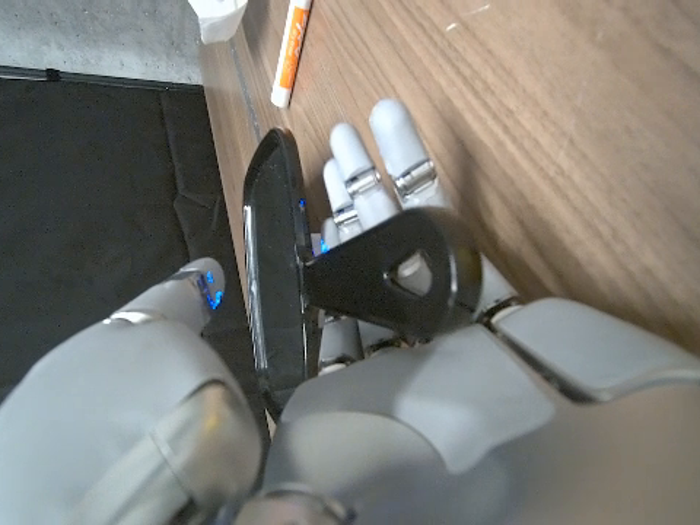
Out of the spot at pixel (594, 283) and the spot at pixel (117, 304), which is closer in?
the spot at pixel (594, 283)
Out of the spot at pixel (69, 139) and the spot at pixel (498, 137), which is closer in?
the spot at pixel (498, 137)
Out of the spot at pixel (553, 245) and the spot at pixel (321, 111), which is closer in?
the spot at pixel (553, 245)
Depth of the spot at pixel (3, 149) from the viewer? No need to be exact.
592 mm
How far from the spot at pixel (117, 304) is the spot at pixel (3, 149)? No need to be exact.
394 mm
